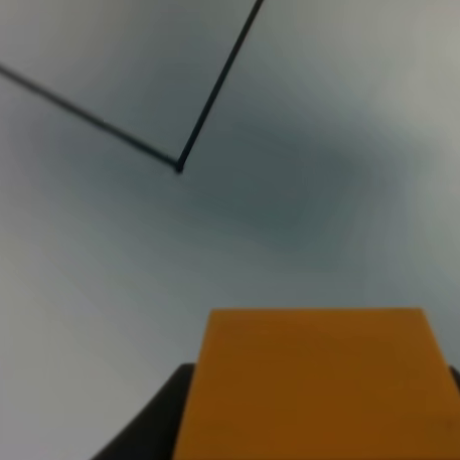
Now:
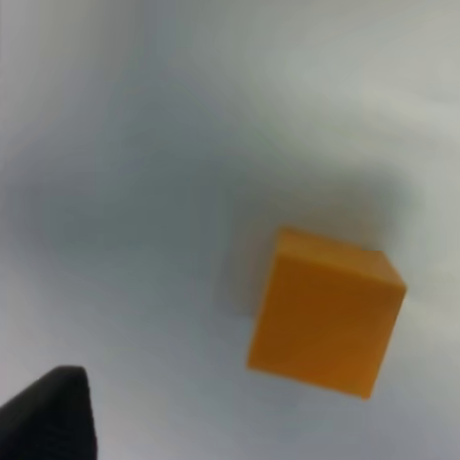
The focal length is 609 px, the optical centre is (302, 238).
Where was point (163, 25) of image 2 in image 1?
out of view
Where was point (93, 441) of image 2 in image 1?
on the gripper
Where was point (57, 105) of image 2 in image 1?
out of view
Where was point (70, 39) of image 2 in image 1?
out of view
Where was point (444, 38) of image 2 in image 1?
out of view
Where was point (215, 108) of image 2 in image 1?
out of view
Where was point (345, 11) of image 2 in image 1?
out of view
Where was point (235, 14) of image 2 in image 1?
out of view
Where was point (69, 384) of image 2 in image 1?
on the gripper
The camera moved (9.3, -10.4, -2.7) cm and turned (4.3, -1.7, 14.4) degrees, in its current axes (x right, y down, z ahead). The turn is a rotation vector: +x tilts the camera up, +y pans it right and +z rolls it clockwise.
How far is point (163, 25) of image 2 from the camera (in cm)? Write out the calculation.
Match in image 1: out of view, so can't triangulate
Depth by eye ~ 20.9 cm
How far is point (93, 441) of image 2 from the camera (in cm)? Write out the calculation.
Match in image 1: it moves with the camera, so can't triangulate
Depth by eye ~ 12.3 cm
